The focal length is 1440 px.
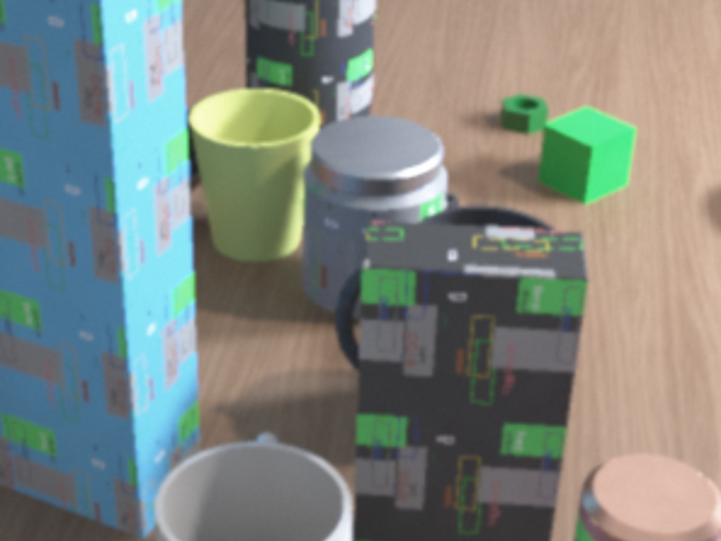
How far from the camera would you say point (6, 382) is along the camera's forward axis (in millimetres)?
686

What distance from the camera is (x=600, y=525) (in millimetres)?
522

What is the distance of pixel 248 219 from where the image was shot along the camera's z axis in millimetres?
900

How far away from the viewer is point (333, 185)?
824mm

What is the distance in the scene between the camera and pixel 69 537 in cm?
69.6

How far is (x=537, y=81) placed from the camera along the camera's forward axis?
1168mm

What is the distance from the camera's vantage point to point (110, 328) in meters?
0.635
